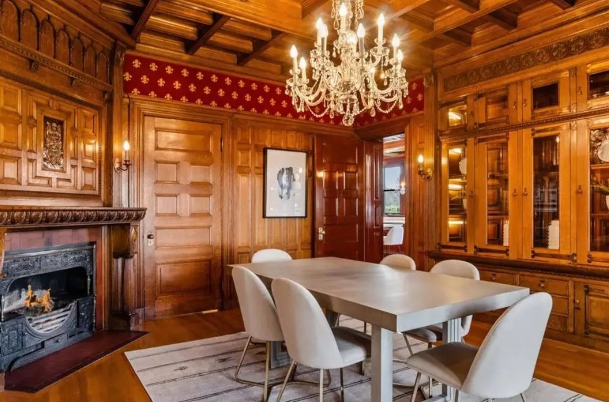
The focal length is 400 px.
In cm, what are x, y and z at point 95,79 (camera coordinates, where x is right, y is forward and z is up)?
(-205, 394, 119)

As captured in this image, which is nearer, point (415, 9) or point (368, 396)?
point (368, 396)

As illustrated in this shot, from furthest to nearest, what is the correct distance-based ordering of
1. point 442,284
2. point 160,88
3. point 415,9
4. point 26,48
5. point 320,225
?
point 320,225
point 160,88
point 415,9
point 26,48
point 442,284

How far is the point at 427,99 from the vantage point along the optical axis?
4.84 m

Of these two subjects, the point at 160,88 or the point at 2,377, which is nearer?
the point at 2,377

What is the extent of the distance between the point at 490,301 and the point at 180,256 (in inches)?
139

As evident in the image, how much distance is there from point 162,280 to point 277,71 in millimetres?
3038

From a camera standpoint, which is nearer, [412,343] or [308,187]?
[412,343]

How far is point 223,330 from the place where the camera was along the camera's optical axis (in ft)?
13.5

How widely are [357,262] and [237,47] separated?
284 centimetres

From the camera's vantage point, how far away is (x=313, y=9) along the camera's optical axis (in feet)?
12.1

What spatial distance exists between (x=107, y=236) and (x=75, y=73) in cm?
161

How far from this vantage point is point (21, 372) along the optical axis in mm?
3004

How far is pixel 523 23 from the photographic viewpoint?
3889 mm

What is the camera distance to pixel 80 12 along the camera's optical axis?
351 centimetres

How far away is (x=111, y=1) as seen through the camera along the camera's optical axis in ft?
12.2

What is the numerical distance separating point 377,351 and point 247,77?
4.09 m

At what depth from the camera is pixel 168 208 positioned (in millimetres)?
4608

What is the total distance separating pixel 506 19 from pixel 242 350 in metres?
3.98

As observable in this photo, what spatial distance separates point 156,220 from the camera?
14.9 feet

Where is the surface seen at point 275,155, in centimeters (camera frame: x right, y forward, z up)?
(-39, 534, 60)

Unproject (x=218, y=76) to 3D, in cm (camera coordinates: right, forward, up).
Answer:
(-107, 498, 154)

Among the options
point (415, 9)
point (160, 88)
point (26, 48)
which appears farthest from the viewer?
point (160, 88)
